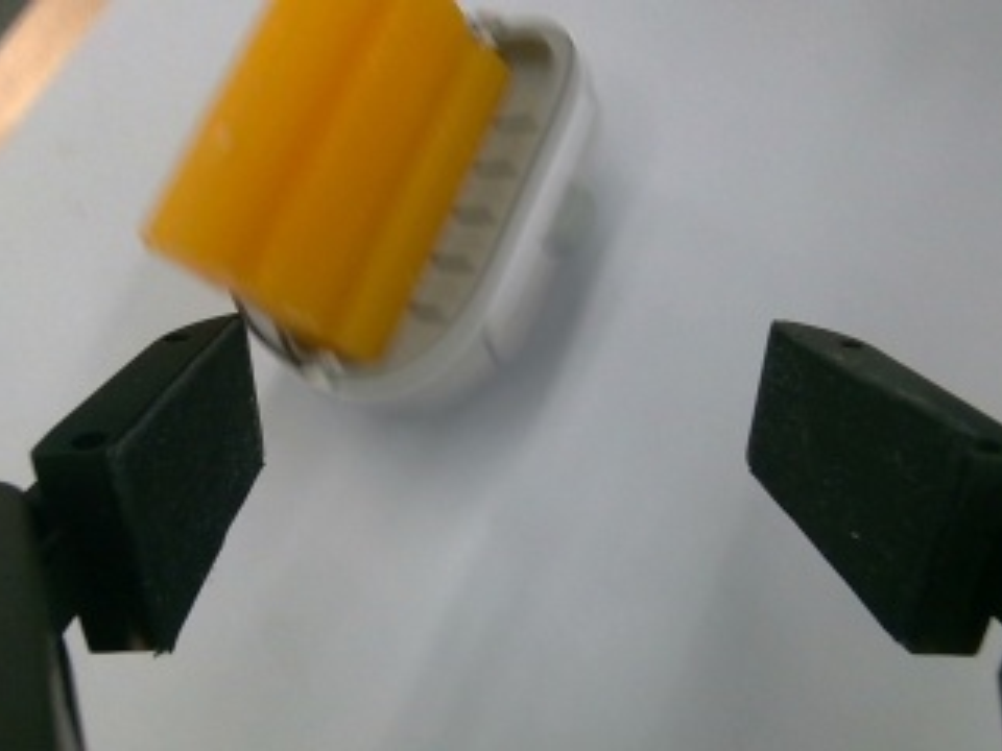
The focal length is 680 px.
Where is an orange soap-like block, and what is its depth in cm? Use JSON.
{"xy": [314, 186], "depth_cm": 17.9}
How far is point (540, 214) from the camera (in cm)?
19.9
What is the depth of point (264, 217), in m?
0.17
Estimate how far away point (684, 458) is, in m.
0.22
